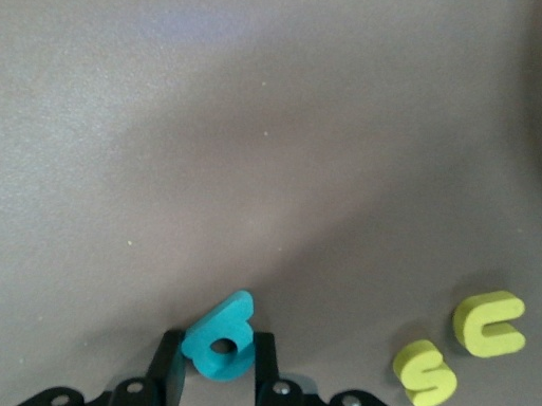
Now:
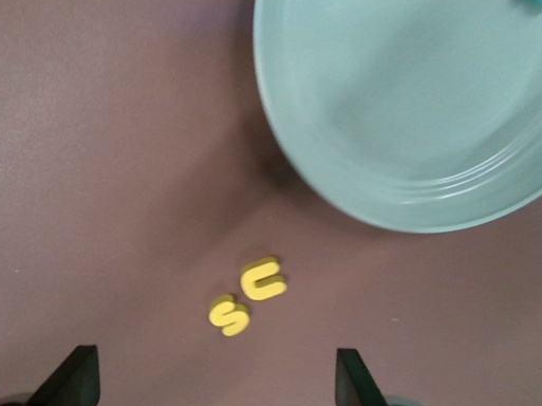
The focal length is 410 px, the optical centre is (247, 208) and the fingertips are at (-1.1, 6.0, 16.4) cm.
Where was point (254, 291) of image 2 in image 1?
[478, 340]
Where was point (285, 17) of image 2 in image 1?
out of view
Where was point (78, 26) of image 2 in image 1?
out of view
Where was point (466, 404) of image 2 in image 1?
out of view
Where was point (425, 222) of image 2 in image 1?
out of view
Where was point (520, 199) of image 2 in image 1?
out of view
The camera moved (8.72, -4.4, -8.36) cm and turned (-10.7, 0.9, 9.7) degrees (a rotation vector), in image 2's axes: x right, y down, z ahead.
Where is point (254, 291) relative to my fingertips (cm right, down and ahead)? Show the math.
Same point in image 1: (478, 340)
Lens distortion: small
Without the rotation = (478, 340) rotated by (10.7, -0.9, -9.7) degrees = (474, 221)
Shift in x = 474 - 254 = 220 px
Pixels from centre = 474 - 247 = 227 px
Depth = (focal length * move right - pixels from centre * move ahead) / shift = (410 * 8.72 - 227 * (-8.36)) / 220 = (3575.2 - (-1897.72)) / 220 = 5472.92 / 220 = 24.9 cm
Right of the camera = (x - centre x) * depth / focal length = (254 - 247) * 24.9 / 410 = 0.4 cm
Down from the camera = (y - centre y) * depth / focal length = (291 - 208) * 24.9 / 410 = 5.0 cm
From the fingertips = (right, down, depth) - fingertips = (0.4, 5.0, 24.9) - (-1.1, 6.0, 16.4) = (1.5, -1.0, 8.5) cm
Between the fingers? no
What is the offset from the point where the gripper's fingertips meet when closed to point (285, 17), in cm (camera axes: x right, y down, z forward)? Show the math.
Same point in image 1: out of view, so can't triangulate
Depth by eye: about 19.0 cm
Right of the camera = (x - centre x) * depth / focal length = (285 - 247) * 19.0 / 410 = 1.8 cm
Down from the camera = (y - centre y) * depth / focal length = (17 - 208) * 19.0 / 410 = -8.9 cm
From the fingertips = (right, down, depth) - fingertips = (1.8, -8.9, 19.0) - (-1.1, 6.0, 16.4) = (2.9, -14.9, 2.6) cm
Between the fingers? no
